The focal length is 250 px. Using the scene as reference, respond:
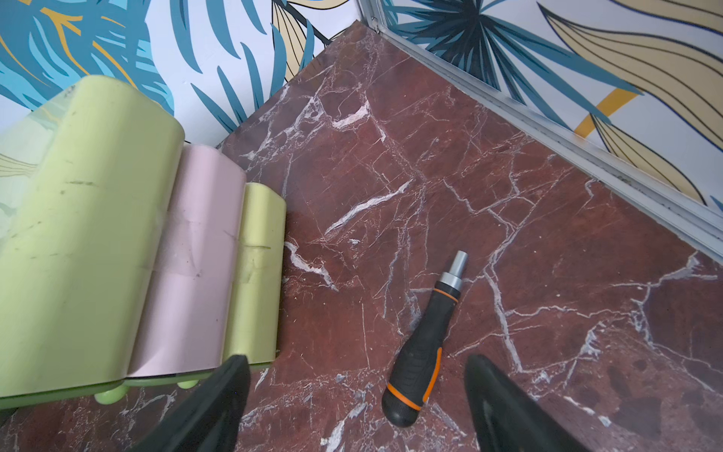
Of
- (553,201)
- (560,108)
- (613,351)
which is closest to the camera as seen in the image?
(613,351)

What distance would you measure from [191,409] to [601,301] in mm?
286

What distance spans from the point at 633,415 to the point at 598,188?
0.560 feet

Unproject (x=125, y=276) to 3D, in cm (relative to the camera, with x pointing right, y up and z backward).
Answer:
(-15.3, -3.4, -17.0)

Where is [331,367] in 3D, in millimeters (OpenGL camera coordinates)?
(-26, -146, -275)

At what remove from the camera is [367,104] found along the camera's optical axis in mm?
395

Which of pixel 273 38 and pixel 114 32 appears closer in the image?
pixel 114 32

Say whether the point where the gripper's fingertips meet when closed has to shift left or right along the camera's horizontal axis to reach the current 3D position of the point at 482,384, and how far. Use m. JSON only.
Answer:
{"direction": "right", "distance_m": 0.041}

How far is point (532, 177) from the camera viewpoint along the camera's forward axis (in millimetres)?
265

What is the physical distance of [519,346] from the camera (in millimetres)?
220

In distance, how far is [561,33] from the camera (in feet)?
0.814

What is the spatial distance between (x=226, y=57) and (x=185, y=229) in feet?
1.232

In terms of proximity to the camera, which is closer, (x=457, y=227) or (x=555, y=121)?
(x=457, y=227)

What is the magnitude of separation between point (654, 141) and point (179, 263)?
1.450 feet

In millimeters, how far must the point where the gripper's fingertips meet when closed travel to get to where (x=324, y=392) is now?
210

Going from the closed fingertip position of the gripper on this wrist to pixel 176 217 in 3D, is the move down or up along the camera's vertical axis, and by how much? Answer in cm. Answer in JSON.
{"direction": "up", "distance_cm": 5.5}

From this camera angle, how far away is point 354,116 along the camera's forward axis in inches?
15.67

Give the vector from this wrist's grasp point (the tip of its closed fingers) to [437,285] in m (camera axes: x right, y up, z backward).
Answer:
(0.078, -0.005, -0.148)

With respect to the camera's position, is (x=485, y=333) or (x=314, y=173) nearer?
(x=485, y=333)

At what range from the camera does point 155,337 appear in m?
0.184

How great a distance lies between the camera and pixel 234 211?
10.48 inches

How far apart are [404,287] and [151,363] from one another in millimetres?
221

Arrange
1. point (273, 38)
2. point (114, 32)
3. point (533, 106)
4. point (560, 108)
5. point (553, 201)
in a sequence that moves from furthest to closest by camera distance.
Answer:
1. point (273, 38)
2. point (114, 32)
3. point (533, 106)
4. point (560, 108)
5. point (553, 201)

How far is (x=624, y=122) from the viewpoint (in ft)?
0.830

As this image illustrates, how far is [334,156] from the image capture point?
1.261 feet

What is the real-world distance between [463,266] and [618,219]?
0.136m

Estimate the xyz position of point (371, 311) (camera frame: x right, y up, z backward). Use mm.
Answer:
(18, -91, -280)
